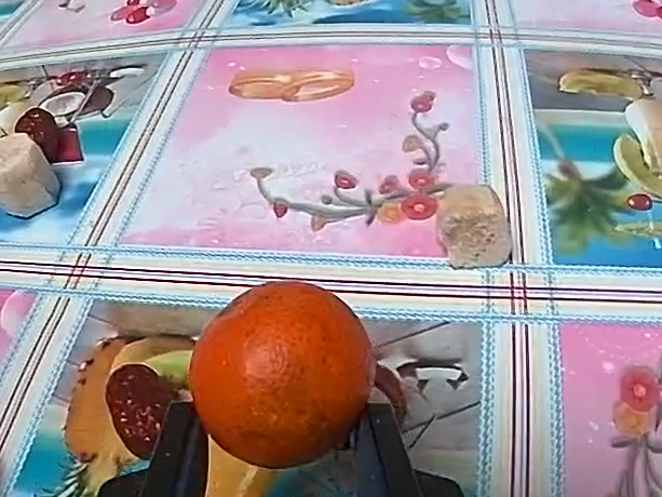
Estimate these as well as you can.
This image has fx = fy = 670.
What is the distance between the camera and the orange at column 284, row 359 in centimetres? -> 11 cm
Does the orange at column 284, row 359 fit in 1 cm of space side to side? -> no
